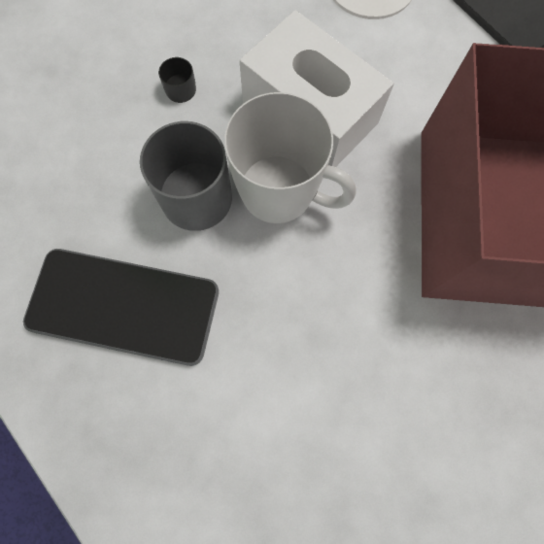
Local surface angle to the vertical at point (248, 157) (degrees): 7
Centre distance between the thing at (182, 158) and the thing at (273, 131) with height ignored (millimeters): 72
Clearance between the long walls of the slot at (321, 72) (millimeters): 28
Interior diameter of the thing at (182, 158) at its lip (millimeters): 61
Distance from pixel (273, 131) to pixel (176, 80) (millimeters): 124
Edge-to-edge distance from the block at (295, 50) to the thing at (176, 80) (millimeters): 46
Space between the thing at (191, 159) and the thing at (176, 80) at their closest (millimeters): 66
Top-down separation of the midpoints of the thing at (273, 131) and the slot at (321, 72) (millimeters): 85
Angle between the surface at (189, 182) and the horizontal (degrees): 0
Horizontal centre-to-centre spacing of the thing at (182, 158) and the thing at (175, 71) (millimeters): 113
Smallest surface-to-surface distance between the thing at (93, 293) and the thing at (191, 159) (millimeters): 40
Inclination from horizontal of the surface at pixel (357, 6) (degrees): 0
